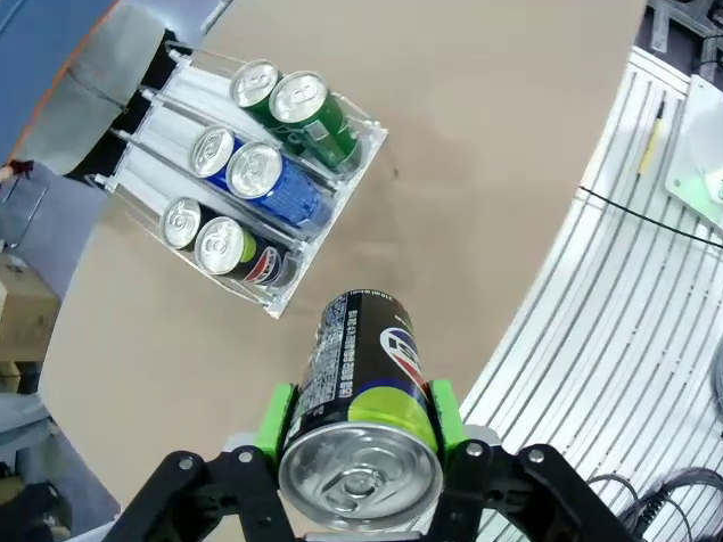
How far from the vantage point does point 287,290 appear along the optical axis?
0.449 meters

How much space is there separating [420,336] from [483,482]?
33.1cm

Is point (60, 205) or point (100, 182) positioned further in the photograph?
point (60, 205)

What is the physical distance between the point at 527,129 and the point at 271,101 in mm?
277

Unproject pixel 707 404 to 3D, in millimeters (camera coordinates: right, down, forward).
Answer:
(506, 195, 419)

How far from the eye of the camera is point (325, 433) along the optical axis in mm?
103

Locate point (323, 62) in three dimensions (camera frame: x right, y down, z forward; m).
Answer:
(-0.050, -0.275, 0.490)

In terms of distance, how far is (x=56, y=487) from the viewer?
165.8 cm

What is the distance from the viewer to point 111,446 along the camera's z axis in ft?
1.668

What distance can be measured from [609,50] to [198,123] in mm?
564

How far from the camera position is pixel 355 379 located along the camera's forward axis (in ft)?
0.403

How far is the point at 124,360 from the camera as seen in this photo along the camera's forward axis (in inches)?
20.30

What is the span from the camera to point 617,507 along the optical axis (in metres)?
0.438

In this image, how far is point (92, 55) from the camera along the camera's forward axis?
449 mm

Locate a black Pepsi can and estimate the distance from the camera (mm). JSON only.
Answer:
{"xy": [356, 362], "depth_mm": 132}

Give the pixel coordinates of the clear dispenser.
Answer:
[158, 117]

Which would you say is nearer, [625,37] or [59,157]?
[625,37]

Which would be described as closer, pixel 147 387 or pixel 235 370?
pixel 235 370

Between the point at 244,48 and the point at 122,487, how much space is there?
0.696 m
